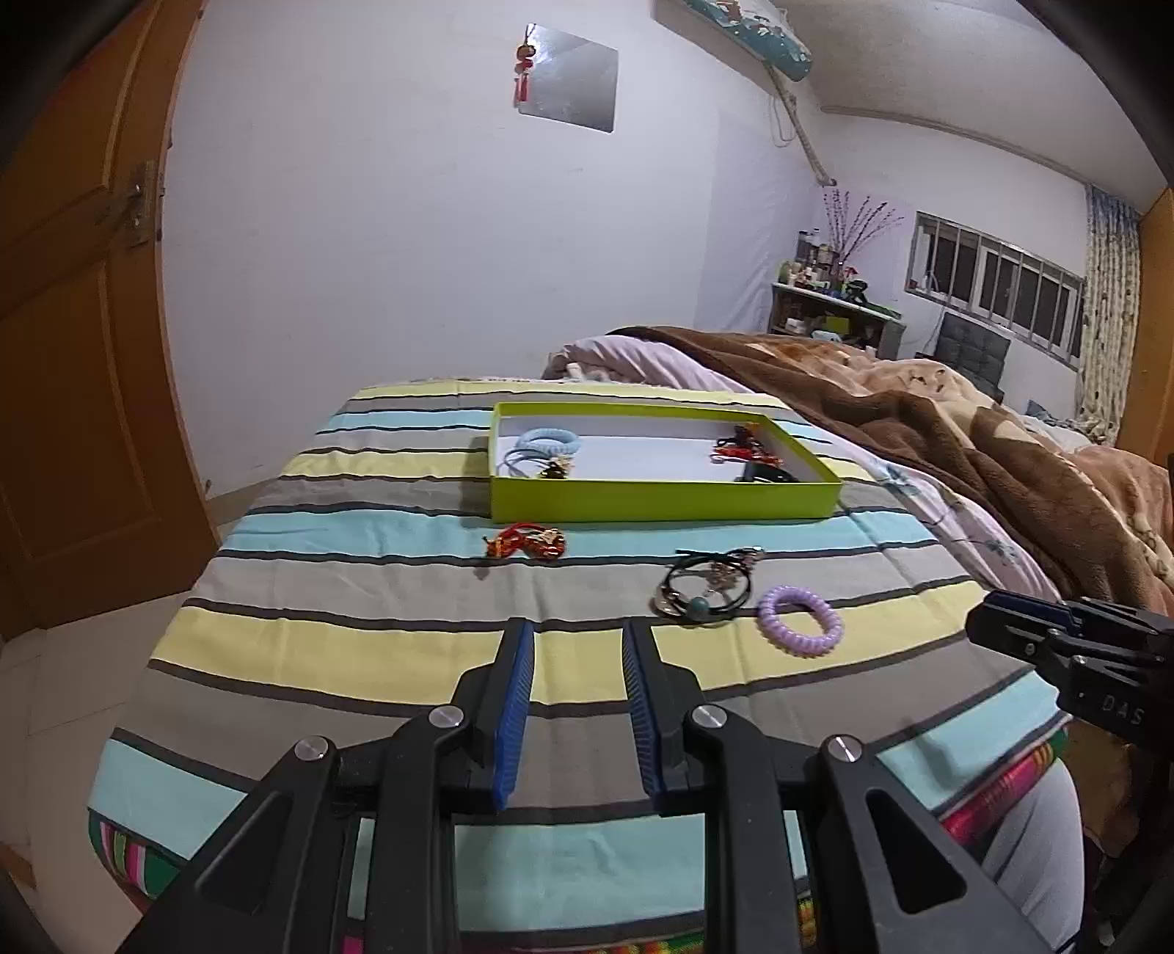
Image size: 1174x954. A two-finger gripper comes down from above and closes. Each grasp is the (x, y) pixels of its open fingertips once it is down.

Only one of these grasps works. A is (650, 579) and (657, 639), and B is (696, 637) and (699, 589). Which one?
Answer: B

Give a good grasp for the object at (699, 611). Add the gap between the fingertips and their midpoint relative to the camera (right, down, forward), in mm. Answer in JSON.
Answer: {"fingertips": [[690, 578], [701, 647]], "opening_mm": 55, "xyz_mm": [63, 54, 241]}

